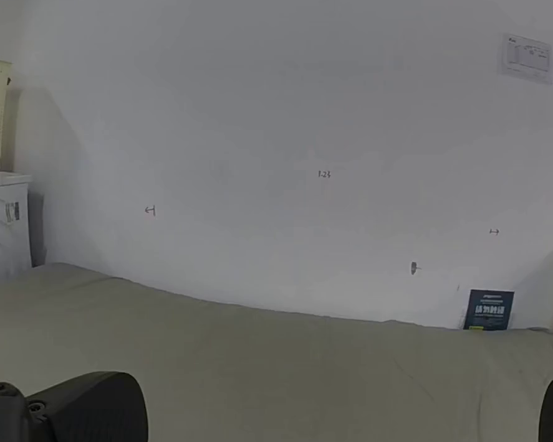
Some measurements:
**Question:** At what distance from the camera does the spot at column 56, row 73 appear? Tell me briefly.
**Answer:** 53.9 inches, roughly.

**Question:** Tell me which of the spot at column 529, row 255 and the spot at column 116, row 155 is more distant from the lens. Tell me briefly.
**Answer:** I think the spot at column 116, row 155.

**Question:** What is the distance between the camera and the spot at column 339, row 238? Tell me briefly.
**Answer:** Roughly 45.9 inches.

